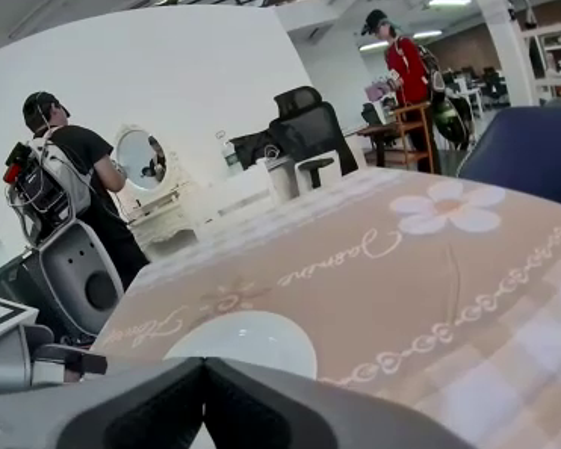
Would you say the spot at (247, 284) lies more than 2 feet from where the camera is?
no
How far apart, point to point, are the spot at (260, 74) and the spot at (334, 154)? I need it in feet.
Just about 3 feet.
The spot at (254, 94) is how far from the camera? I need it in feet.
Estimated at 6 feet.
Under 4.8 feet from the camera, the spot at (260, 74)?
no
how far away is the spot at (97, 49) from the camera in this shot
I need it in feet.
Depth: 4 feet.
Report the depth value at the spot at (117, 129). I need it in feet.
5 feet or so.
